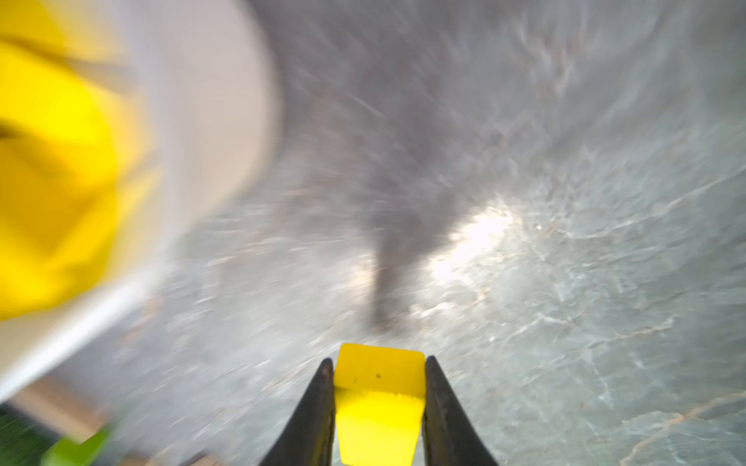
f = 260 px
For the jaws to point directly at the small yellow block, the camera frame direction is up.
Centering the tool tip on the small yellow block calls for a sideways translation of 0.1 cm to the right.
